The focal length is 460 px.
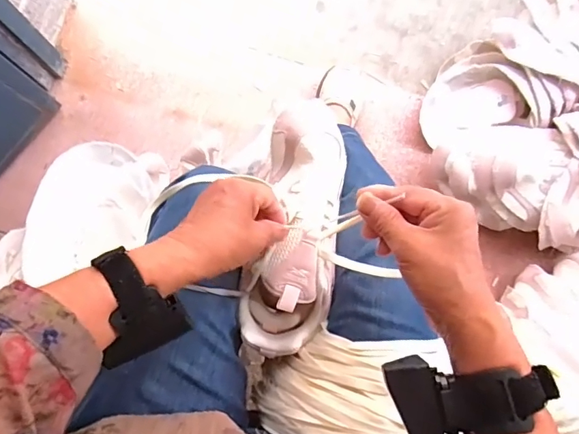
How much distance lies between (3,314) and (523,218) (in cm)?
79.4

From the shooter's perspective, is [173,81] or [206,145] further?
[173,81]

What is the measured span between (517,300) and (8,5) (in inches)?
38.73

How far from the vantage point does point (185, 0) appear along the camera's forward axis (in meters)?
1.011

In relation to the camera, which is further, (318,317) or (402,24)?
(402,24)

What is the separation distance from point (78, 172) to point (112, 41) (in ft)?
1.628

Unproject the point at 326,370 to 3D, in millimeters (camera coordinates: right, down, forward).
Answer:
(33, 140, 419)

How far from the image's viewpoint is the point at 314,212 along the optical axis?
17.38 inches

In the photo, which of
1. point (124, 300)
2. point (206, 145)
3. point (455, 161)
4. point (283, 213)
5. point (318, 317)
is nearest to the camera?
point (124, 300)

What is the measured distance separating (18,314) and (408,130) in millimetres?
787

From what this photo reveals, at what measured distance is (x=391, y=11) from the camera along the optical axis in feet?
3.275

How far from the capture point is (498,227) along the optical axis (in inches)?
32.55

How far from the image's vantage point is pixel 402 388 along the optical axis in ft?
0.995

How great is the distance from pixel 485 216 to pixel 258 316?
0.529 m

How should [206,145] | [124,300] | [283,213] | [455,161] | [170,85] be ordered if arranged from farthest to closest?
[170,85]
[455,161]
[206,145]
[283,213]
[124,300]

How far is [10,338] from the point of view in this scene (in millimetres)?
252

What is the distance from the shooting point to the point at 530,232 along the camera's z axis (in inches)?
33.21

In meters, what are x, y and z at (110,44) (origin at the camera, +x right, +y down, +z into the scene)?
(-0.369, -0.356, 0.951)

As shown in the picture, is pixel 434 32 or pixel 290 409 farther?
pixel 434 32

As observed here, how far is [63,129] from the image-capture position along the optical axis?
91.4 centimetres

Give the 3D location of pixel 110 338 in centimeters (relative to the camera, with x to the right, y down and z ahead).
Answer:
(-11.8, 8.1, 30.4)

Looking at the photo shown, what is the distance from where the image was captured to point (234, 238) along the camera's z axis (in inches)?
13.42

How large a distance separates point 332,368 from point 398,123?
24.19 inches
